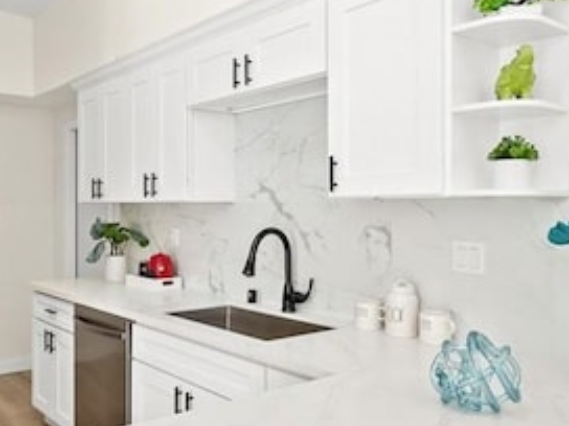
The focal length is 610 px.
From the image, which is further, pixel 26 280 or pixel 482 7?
pixel 26 280

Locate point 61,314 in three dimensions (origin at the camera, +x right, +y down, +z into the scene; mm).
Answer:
(-1283, 582, 3343)

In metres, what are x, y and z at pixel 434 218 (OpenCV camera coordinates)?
(0.54, 0.02, 2.35)

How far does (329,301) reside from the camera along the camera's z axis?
2.71 metres

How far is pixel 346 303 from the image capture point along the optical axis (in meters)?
2.64

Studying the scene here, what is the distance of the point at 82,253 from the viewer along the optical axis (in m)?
4.87

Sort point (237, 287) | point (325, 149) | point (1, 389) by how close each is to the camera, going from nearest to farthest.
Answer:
point (325, 149), point (237, 287), point (1, 389)

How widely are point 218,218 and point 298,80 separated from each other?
114 cm

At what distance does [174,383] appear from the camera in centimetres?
245

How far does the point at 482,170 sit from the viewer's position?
6.82ft

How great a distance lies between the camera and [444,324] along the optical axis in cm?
219

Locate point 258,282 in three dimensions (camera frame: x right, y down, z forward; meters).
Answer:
(-0.15, 0.36, 3.08)

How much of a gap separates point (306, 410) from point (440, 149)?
37.8 inches

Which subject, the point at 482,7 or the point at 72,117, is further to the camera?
the point at 72,117

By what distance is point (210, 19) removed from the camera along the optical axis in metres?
2.76

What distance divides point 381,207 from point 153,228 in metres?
1.87

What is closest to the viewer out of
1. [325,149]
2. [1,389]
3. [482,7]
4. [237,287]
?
[482,7]

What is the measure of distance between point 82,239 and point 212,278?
195 centimetres

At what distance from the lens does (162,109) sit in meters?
3.22

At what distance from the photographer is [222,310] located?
3.05m

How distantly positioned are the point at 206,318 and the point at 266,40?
1.34 metres

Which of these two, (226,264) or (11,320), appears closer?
(226,264)

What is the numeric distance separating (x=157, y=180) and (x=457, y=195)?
1.80 metres
